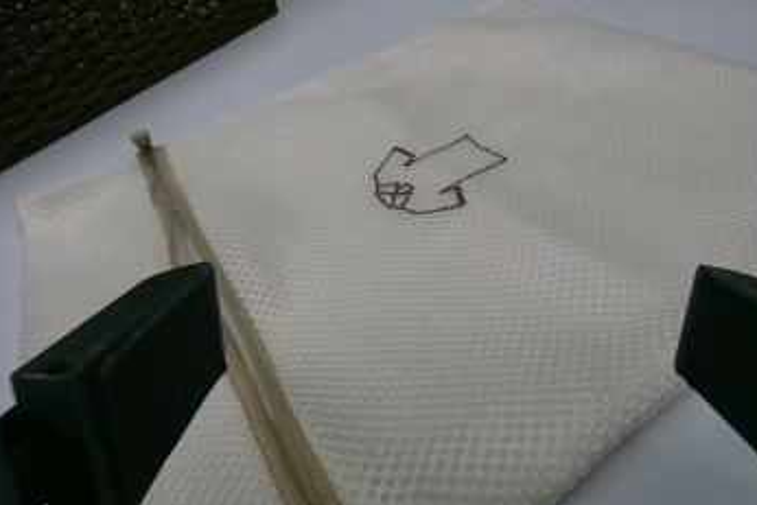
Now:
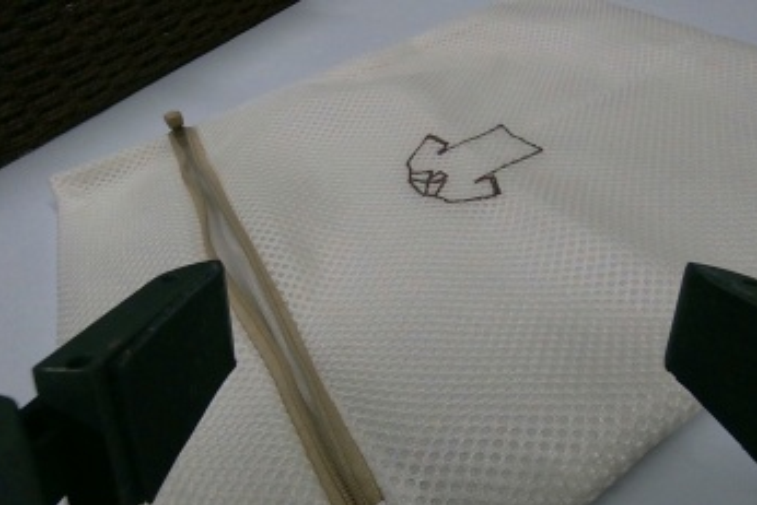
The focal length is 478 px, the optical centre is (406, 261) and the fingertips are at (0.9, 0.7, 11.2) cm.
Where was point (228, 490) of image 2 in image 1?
out of view
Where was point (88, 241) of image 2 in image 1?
[53, 263]
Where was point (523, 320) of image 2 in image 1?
[487, 328]
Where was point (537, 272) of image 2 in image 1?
[501, 280]
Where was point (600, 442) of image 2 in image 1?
[559, 447]
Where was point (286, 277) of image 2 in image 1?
[252, 294]
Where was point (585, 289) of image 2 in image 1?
[547, 295]
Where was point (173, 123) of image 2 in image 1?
[141, 143]
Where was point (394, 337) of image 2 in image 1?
[359, 350]
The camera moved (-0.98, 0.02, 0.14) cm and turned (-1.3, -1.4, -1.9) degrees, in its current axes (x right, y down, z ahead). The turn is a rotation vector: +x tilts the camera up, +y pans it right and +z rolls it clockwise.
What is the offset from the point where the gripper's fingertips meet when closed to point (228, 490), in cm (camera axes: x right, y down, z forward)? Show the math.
In image 1: out of view, so can't triangulate
Estimated depth ≈ 14.4 cm
Right of the camera = (x - centre x) * depth / focal length = (228 - 406) * 14.4 / 478 = -5.4 cm
Down from the camera = (y - centre y) * depth / focal length = (490 - 261) * 14.4 / 478 = 6.9 cm
Offset = (right, down, depth) - fingertips = (-5.4, 6.9, 14.4) - (0.9, 0.7, 11.2) = (-6.3, 6.2, 3.2) cm
Would closing now pinch that exact spot? no
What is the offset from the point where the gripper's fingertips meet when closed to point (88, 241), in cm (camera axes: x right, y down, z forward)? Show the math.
In image 1: (53, 263)
Lens distortion: small
With the camera's turn undone = (53, 263) rotated by (1.3, 1.4, 1.9) degrees = (71, 241)
Shift in x = 71 - 88 = -17 px
Pixels from centre = 71 - 406 = -335 px
Depth = (focal length * move right - pixels from centre * move ahead) / shift = (478 * (-0.98) - (-335) * 0.14) / (-17) = (-468.44 - (-46.9)) / (-17) = -421.54 / (-17) = 24.8 cm
Right of the camera ≈ -16.7 cm
Down from the camera ≈ -1.1 cm
Offset = (right, down, depth) - fingertips = (-16.7, -1.1, 24.8) - (0.9, 0.7, 11.2) = (-17.6, -1.8, 13.6) cm
Would closing now pinch that exact spot? no
